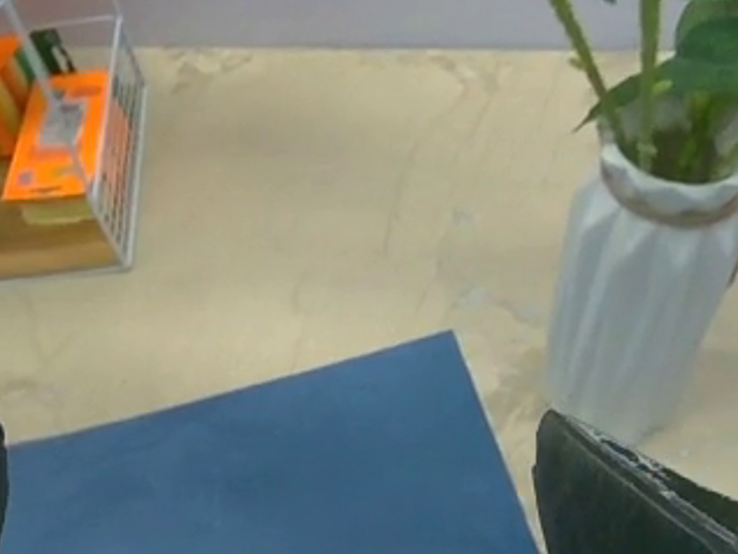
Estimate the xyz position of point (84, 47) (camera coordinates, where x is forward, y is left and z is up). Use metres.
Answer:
(0.798, 0.253, 0.204)

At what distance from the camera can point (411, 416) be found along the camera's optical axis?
0.60 metres

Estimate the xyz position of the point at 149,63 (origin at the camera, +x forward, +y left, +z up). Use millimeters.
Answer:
(817, 198, 192)

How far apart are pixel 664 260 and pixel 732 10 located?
0.12 metres

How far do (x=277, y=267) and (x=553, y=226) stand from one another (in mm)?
202

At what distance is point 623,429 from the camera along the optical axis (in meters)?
0.56

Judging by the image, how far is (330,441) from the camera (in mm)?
593

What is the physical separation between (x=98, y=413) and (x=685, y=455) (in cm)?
38.3

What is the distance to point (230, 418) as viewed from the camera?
0.61 m

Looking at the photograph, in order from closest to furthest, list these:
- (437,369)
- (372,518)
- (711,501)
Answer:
(711,501) < (372,518) < (437,369)

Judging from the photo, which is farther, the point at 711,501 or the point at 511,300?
the point at 511,300

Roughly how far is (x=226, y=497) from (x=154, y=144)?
0.33 meters

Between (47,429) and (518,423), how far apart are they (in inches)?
12.56

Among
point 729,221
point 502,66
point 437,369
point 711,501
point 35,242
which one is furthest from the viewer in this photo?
point 502,66

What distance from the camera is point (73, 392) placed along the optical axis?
62.8 centimetres

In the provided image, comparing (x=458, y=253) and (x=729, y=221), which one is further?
(x=458, y=253)

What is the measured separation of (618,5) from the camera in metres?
0.75

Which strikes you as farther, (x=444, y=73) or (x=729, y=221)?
(x=444, y=73)

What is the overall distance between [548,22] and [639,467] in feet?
2.27

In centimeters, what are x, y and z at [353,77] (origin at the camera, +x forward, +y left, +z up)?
(78.3, 1.4, 16.8)

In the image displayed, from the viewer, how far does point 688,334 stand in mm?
466

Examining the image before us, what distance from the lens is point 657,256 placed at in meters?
0.42

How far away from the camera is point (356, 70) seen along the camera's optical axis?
0.79 meters
